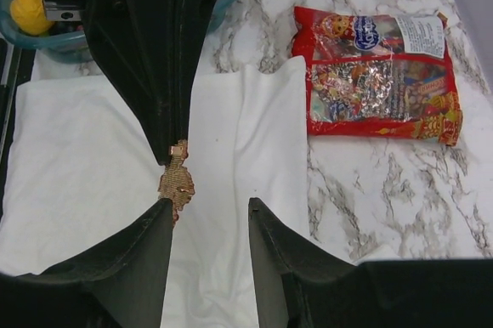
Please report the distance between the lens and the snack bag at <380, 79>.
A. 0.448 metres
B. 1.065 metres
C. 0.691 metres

A

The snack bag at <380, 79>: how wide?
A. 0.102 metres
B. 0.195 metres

B

